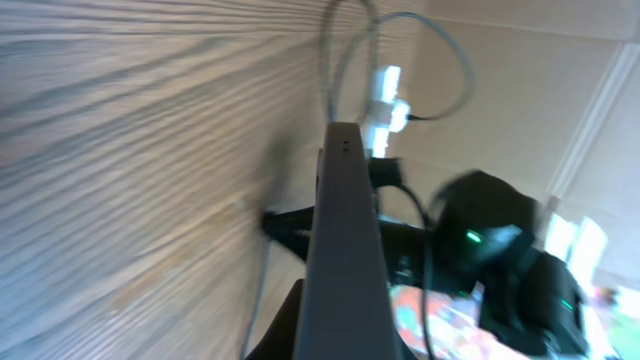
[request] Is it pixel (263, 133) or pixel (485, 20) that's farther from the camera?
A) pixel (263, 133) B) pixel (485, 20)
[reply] B) pixel (485, 20)
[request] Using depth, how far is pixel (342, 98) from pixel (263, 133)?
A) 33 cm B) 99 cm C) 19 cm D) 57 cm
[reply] C) 19 cm
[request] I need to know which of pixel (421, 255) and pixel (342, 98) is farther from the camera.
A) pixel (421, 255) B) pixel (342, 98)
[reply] B) pixel (342, 98)
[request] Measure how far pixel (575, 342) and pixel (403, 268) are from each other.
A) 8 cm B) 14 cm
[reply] B) 14 cm
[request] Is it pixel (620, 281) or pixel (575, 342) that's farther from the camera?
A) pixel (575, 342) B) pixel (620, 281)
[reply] B) pixel (620, 281)
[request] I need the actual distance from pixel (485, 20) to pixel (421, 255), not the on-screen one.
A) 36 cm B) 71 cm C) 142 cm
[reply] B) 71 cm
